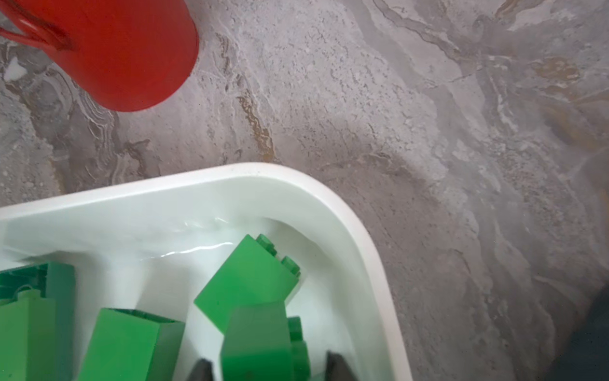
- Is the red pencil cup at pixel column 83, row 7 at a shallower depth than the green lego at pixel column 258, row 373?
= no
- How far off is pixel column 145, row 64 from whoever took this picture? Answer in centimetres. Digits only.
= 19
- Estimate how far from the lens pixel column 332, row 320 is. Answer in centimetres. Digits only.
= 16
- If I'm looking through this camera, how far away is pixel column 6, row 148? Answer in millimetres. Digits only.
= 206
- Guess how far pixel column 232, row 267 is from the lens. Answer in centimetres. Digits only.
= 15
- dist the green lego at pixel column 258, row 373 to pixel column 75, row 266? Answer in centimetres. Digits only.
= 15
